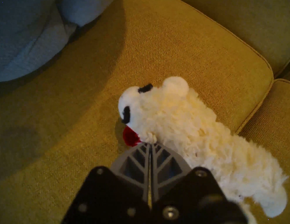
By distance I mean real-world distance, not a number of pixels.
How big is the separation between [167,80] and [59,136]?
13.2cm

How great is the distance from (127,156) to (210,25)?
0.29 meters

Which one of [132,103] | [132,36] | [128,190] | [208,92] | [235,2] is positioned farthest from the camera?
[235,2]

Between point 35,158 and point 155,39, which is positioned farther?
point 155,39

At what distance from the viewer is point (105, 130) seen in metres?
0.16

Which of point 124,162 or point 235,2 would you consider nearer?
point 124,162

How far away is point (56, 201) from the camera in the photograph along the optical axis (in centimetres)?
13.4

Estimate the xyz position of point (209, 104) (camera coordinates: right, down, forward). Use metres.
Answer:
(0.085, -0.009, 0.183)

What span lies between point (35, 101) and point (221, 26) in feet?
1.14

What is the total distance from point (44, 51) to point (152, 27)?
0.17 m

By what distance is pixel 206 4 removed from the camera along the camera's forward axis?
280mm

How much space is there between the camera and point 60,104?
16.6cm

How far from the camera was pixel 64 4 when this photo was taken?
124 mm

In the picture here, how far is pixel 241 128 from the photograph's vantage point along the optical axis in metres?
0.20

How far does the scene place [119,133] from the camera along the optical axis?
6.34 inches

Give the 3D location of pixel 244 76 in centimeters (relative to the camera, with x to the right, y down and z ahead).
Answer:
(15.9, -5.5, 20.7)

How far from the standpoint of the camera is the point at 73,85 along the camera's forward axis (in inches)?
6.90
